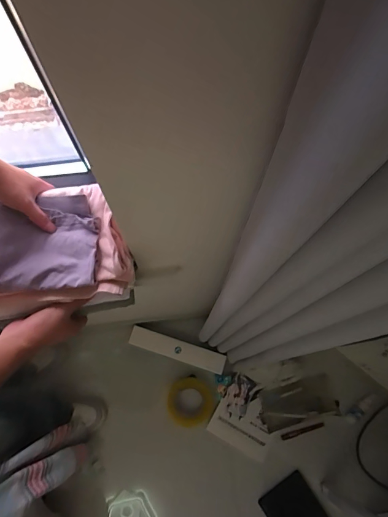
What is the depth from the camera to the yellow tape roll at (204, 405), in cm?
113.9
